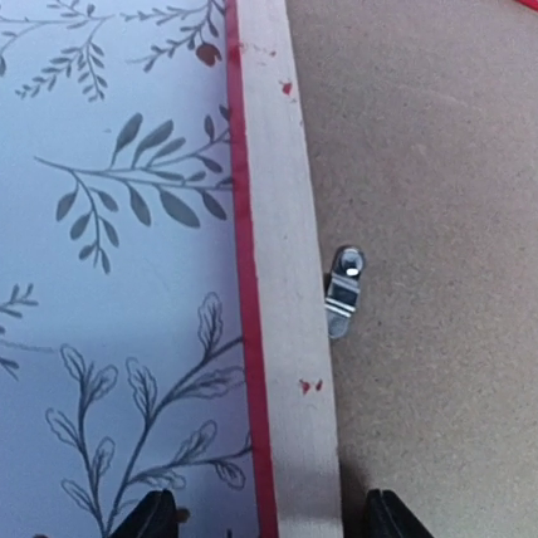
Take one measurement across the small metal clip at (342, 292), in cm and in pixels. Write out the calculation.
True size ≈ 2.7 cm
Edge pixels: (335, 339), (350, 247)
Size in pixels = sqrt((350 - 335)^2 + (339 - 247)^2) = 93 px
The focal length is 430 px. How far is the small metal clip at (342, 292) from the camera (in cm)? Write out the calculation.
Depth = focal length * true size / size in pixels = 430 * 2.7 / 93 = 12.5 cm
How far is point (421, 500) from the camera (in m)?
0.111
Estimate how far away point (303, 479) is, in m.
0.098
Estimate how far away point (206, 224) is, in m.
0.112
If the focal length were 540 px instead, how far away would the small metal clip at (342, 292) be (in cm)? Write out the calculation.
Depth = focal length * true size / size in pixels = 540 * 2.7 / 93 = 15.7 cm
